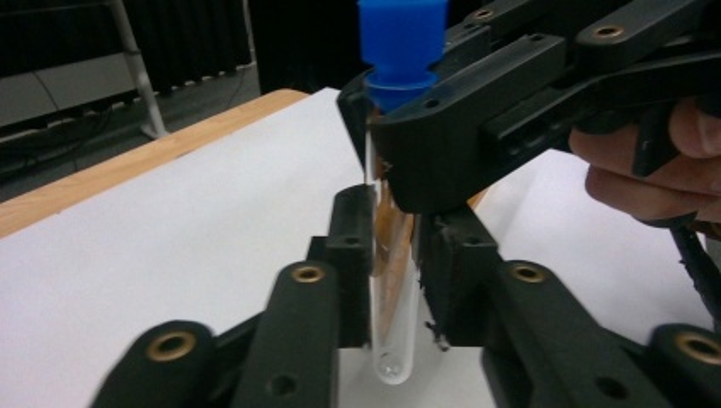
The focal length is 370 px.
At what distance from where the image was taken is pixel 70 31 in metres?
1.588

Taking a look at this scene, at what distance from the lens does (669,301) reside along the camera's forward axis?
10.90 inches

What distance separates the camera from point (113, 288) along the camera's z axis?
0.272 m

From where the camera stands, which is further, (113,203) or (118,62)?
(118,62)

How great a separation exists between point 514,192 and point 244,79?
7.716 ft

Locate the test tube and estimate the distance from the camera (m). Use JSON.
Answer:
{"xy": [393, 288], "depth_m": 0.088}

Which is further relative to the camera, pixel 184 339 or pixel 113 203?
pixel 113 203

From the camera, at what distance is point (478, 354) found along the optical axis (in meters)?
0.238

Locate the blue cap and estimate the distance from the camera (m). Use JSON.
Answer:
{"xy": [403, 46], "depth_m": 0.071}

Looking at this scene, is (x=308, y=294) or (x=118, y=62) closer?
(x=308, y=294)

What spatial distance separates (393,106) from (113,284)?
0.286 metres

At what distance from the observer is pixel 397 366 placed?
103 millimetres

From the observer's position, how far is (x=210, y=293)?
0.889 ft

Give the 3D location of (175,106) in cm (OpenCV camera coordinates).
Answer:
(-102.1, -54.5, 203.1)

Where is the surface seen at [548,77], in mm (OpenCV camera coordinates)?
(41, -28, 81)

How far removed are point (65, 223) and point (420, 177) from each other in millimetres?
372

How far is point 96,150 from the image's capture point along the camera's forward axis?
1643 mm

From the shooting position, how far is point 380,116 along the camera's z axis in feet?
0.257

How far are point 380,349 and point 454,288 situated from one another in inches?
1.39

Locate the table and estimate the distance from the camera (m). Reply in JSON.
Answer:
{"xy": [170, 247], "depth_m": 0.307}
